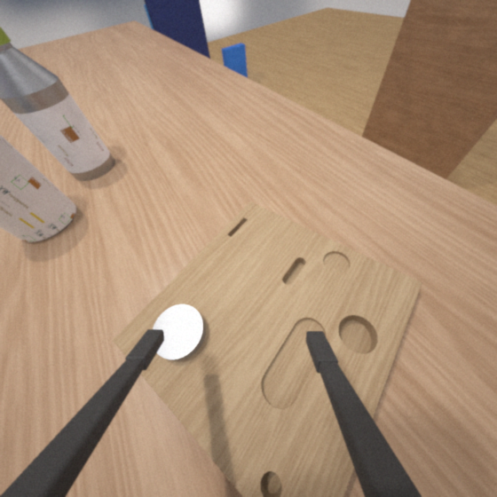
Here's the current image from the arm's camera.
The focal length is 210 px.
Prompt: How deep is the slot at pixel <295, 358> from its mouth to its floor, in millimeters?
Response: About 5 millimeters

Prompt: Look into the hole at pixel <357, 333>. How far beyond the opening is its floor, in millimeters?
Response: About 12 millimeters

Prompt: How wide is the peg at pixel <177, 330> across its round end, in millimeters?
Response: About 40 millimeters

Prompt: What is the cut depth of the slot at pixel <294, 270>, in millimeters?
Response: About 10 millimeters

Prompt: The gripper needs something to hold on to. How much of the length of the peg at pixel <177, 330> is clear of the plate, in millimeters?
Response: About 11 millimeters

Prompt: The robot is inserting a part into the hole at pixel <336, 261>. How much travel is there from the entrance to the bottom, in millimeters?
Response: About 4 millimeters

